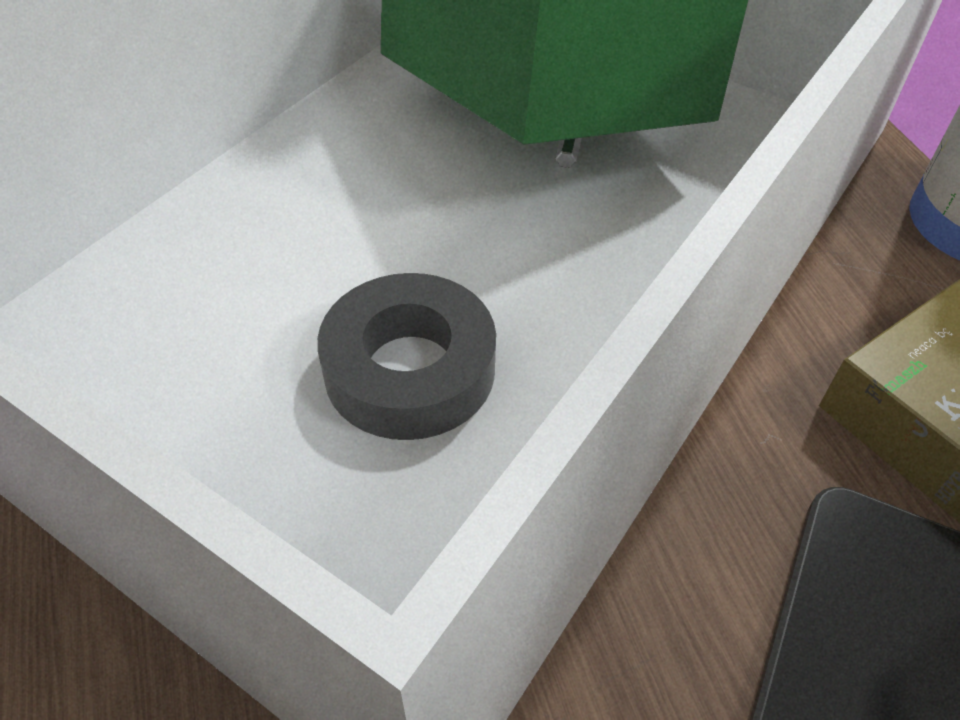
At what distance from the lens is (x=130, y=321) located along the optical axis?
330 mm

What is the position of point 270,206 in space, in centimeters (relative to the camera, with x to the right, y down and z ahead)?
(-9.4, -6.9, 37.4)

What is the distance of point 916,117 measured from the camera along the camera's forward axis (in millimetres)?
427

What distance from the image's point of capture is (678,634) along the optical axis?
255 millimetres

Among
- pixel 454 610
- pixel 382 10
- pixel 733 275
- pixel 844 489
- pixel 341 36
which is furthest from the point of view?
pixel 341 36

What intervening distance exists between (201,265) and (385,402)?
0.396ft

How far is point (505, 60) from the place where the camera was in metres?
0.32

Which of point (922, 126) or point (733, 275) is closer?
point (733, 275)

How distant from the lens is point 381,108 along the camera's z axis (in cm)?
42.2

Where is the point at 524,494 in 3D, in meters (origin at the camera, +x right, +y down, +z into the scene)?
(0.008, 0.024, 0.149)

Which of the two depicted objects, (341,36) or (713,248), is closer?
(713,248)

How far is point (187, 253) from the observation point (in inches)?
13.94

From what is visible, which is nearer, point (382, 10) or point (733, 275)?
point (733, 275)

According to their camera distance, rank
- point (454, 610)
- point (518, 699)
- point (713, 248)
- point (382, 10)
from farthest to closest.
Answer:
point (382, 10) > point (518, 699) > point (713, 248) > point (454, 610)

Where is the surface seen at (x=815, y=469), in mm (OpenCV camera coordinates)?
(118, 38, 293)

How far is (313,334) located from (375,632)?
0.678ft

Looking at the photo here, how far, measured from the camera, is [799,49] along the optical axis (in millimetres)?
409

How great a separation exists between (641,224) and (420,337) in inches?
4.55

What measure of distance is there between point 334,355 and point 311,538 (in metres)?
0.06

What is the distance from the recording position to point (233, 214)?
37.0 centimetres

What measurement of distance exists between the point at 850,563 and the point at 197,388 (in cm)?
23.1

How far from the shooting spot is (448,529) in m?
0.27

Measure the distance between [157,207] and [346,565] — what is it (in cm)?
19.9
